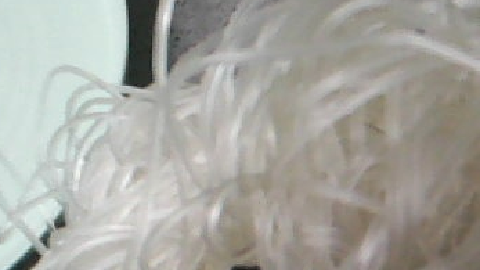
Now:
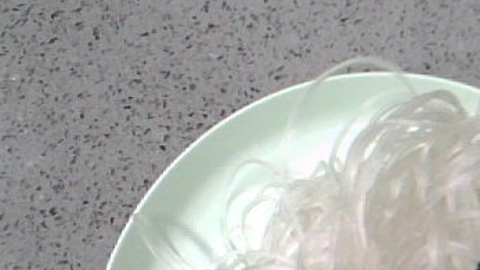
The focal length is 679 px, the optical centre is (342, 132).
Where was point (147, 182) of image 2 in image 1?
out of view
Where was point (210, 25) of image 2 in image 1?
out of view
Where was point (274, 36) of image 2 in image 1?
out of view
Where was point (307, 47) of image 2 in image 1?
out of view
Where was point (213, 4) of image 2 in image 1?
out of view
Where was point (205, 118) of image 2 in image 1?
out of view
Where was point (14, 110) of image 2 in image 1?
out of view
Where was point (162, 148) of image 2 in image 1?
out of view
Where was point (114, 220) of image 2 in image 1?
out of view
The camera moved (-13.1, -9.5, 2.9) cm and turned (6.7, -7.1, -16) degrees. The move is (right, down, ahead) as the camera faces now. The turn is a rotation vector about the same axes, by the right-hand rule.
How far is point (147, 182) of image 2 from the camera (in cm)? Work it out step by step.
Match in image 1: out of view, so can't triangulate
Depth by eye ≈ 26.4 cm
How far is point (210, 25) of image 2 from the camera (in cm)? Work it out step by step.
Match in image 1: out of view, so can't triangulate
Depth by eye ≈ 29.3 cm
